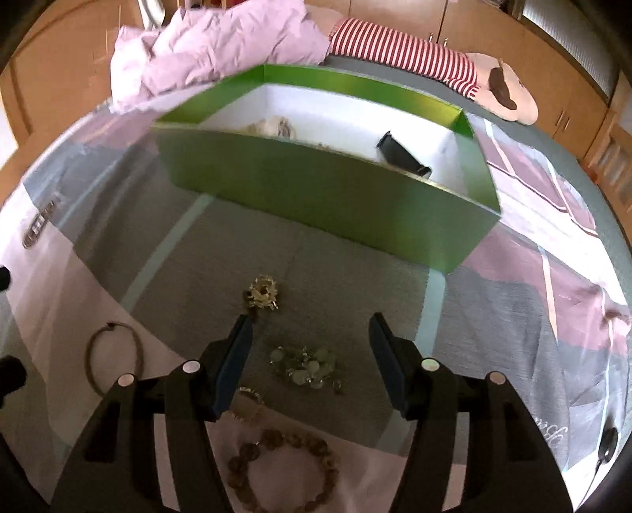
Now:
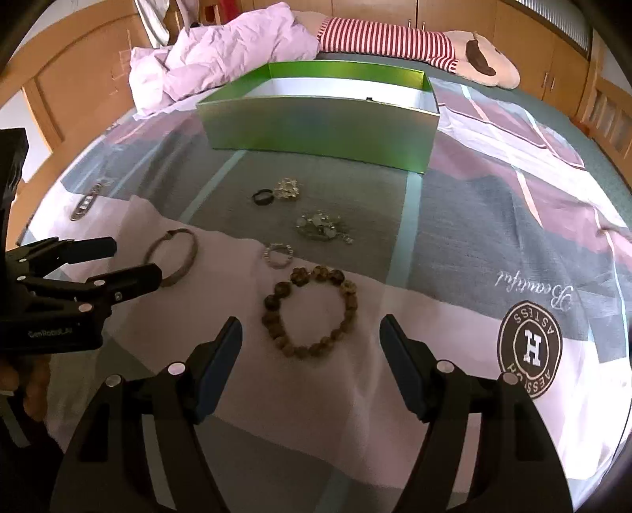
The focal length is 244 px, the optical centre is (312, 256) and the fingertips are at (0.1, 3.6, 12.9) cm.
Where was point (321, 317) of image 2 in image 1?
[296, 488]
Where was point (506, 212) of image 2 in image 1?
[530, 337]
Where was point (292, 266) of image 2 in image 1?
[263, 424]
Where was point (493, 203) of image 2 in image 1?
[519, 322]
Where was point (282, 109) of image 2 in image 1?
[263, 153]
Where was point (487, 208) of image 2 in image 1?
[510, 325]
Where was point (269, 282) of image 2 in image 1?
[234, 438]
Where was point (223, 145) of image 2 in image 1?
[185, 183]
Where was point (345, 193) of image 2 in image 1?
[342, 306]
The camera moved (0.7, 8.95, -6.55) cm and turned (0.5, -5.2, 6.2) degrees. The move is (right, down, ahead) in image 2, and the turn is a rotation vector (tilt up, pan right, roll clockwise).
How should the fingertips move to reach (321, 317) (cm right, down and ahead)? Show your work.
Match in image 1: (296, 488)
Lens distortion: too large to triangulate
Depth by eye ≈ 15.6 cm
Right of the camera = (x - centre x) * depth / focal length = (321 - 312) * 15.6 / 244 = 0.6 cm
Down from the camera = (y - centre y) * depth / focal length = (317 - 256) * 15.6 / 244 = 3.9 cm
Offset = (right, down, depth) - fingertips = (0.6, 3.9, 15.6) - (0.1, 3.6, 12.9) = (0.5, 0.3, 2.7) cm
Between the fingers? no
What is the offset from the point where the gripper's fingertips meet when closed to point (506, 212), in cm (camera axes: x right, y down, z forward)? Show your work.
Match in image 1: (530, 337)
Lens distortion: too large to triangulate
Depth by eye ≈ 17.9 cm
Right of the camera ≈ 19.0 cm
Down from the camera ≈ -4.3 cm
Offset = (right, down, depth) - fingertips = (19.0, -4.3, 17.9) - (0.1, 3.6, 12.9) = (18.9, -7.9, 5.0) cm
Between the fingers? no
